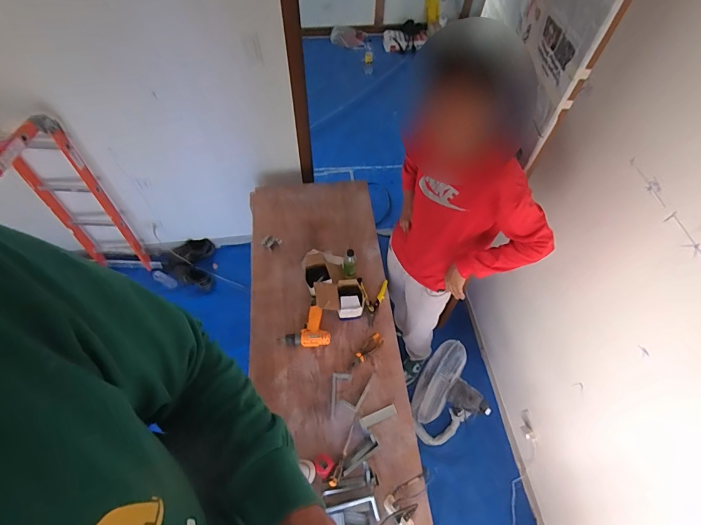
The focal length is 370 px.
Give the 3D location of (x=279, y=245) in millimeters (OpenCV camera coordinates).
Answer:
(-327, -79, 1708)

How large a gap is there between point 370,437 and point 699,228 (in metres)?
1.102

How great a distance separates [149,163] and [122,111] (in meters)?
0.340

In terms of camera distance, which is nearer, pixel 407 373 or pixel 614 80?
pixel 614 80

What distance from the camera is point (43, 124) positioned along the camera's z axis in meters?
1.487

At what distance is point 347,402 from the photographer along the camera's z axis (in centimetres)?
136.7

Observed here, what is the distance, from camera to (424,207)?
128.7 centimetres

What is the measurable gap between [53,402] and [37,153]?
6.635 feet

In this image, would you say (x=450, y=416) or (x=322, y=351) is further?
(x=450, y=416)

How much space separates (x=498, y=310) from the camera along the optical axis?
189.1 cm

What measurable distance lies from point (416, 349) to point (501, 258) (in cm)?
84.2

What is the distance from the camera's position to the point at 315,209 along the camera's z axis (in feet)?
5.940

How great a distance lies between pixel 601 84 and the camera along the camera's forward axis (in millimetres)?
1090

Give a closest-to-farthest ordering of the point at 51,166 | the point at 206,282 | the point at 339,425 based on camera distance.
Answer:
the point at 339,425 → the point at 51,166 → the point at 206,282

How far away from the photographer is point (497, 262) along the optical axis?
1.143 m

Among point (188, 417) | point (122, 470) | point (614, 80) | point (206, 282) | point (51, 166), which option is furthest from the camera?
point (206, 282)

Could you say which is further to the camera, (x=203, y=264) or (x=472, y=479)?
(x=203, y=264)

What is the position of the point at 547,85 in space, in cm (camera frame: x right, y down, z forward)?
(54.6, -48.8, 102.7)

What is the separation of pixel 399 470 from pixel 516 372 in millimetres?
854

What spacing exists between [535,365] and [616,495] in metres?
0.553

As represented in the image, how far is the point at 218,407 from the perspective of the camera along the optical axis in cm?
32.3

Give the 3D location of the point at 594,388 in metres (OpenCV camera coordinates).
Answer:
(1.037, 0.537, 1.581)

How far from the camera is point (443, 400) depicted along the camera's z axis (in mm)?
1727
